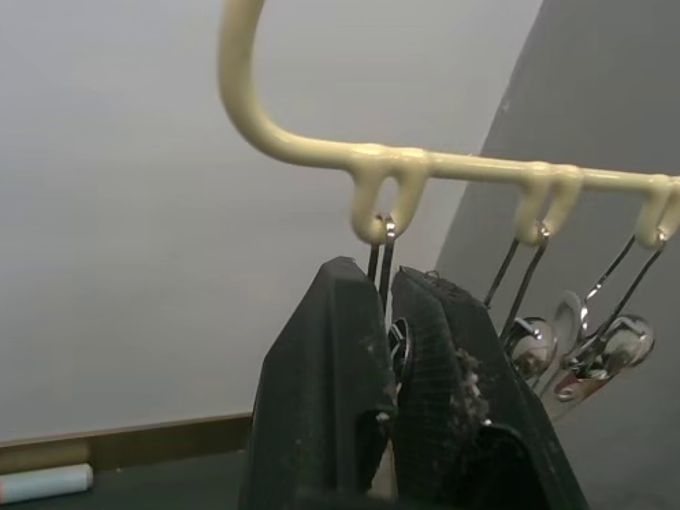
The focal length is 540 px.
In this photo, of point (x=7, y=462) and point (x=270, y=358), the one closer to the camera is point (x=270, y=358).
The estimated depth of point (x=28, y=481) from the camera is 828 mm.
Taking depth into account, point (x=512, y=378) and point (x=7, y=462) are 964 mm apart.
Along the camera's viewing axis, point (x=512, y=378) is 70 mm out.
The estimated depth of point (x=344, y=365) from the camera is 65 mm.
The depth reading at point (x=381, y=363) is 66 mm.
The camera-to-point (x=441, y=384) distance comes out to 71 mm.
